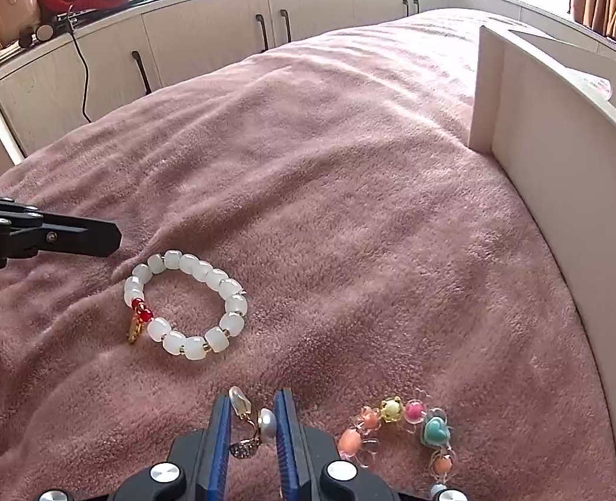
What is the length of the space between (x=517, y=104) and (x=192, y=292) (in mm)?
223

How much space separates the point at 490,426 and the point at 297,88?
28.5cm

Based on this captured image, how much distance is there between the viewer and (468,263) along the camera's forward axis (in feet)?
0.552

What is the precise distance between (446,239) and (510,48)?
12.9cm

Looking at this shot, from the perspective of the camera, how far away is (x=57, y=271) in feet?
0.600

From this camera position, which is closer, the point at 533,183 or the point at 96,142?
the point at 533,183

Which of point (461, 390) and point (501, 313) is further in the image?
point (501, 313)

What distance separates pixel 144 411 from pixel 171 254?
0.084m

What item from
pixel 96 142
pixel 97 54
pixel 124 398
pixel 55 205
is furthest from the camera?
pixel 97 54

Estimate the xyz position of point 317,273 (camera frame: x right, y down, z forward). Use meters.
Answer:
(0.005, 0.010, 0.170)

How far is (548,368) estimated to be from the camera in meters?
0.131

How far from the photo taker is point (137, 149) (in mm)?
253

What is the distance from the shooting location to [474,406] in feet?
0.404

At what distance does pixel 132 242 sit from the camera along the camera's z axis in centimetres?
19.4

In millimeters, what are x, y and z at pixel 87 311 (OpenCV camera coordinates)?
(-116, 29, 164)

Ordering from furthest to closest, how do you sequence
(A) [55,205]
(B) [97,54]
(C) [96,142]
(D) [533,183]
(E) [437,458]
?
(B) [97,54], (C) [96,142], (A) [55,205], (D) [533,183], (E) [437,458]

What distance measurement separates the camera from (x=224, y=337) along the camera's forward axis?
151mm

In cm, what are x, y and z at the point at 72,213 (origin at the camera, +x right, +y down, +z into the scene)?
(-16.0, -3.2, 21.3)

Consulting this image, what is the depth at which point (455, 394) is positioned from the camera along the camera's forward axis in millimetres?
127

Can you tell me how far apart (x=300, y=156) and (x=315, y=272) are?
8.8cm

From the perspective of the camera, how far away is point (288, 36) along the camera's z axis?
3.025 ft

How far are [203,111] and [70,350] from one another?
21.7 centimetres
